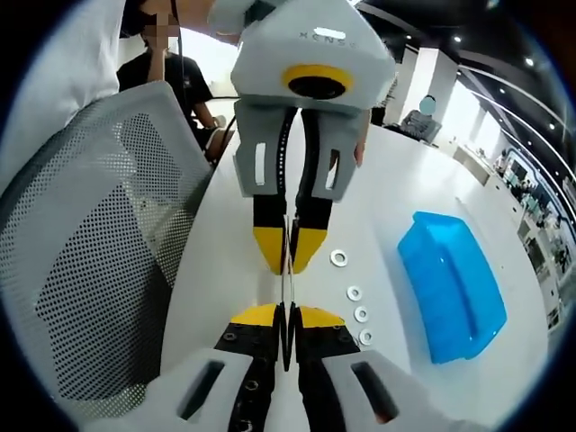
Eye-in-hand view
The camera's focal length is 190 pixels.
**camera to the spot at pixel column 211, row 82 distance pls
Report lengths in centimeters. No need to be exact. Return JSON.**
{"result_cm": 313}

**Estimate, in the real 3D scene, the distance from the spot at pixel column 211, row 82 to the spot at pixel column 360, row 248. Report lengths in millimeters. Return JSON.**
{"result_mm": 4618}

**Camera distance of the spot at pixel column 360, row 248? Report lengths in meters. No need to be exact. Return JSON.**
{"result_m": 0.20}

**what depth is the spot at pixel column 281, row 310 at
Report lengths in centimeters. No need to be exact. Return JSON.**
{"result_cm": 11}

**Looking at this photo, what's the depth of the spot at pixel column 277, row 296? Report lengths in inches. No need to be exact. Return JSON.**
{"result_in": 6}

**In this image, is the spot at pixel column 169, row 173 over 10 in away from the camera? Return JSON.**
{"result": false}

